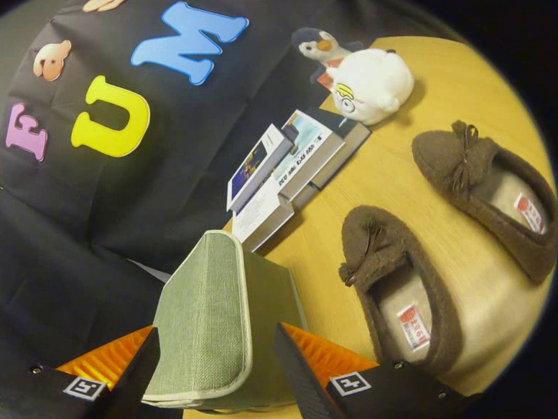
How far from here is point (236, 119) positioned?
2.433 ft

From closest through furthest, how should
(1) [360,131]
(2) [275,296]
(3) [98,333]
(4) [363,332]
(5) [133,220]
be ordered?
(4) [363,332] → (2) [275,296] → (1) [360,131] → (3) [98,333] → (5) [133,220]

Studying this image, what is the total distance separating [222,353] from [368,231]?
0.188 meters

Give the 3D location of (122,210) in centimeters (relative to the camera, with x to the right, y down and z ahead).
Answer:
(-66.5, -1.3, 85.5)

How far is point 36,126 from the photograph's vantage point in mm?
553

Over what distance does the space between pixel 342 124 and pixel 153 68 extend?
0.648 m

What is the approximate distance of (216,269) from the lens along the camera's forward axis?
258mm

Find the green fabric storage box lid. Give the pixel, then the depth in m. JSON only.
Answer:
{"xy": [203, 321], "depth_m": 0.189}

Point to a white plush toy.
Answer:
(372,84)

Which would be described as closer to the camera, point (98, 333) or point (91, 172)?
point (98, 333)

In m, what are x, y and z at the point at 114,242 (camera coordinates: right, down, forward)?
(-0.793, 0.171, 0.935)

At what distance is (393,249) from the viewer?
7.39 inches

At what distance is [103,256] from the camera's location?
851mm

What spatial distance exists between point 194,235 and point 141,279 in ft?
1.168

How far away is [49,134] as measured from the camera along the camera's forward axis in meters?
0.598

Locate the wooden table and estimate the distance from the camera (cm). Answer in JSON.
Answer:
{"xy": [324, 256], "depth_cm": 36.2}

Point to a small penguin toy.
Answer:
[321, 44]

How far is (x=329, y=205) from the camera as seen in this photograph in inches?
16.46

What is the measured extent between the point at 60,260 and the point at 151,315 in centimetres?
51.5

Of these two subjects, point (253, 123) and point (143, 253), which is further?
point (143, 253)

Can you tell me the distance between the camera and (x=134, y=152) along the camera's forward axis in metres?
0.739
